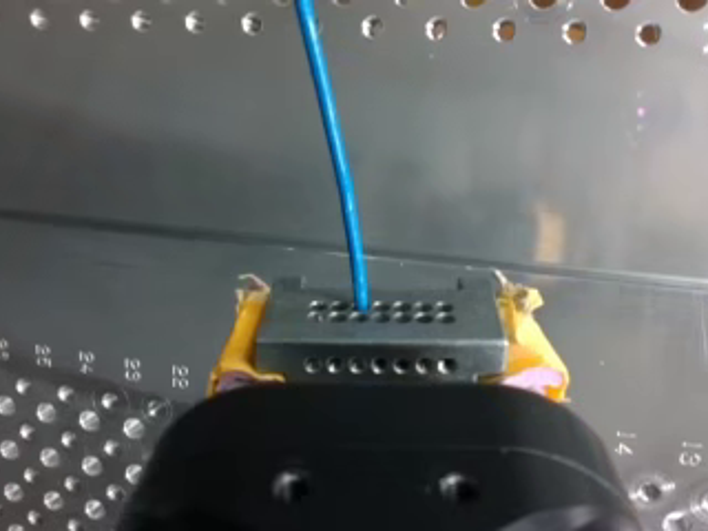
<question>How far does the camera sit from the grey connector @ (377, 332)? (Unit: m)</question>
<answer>Approx. 0.113 metres.</answer>
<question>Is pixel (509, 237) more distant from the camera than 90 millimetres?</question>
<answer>Yes.</answer>
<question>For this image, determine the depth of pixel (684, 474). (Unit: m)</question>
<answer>Approx. 0.206 metres.</answer>
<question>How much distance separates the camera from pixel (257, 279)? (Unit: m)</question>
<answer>Approx. 0.235 metres.</answer>
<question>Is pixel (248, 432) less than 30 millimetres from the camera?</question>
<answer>No.</answer>
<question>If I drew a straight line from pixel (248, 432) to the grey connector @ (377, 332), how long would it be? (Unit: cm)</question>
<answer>Approx. 3.8 centimetres.</answer>
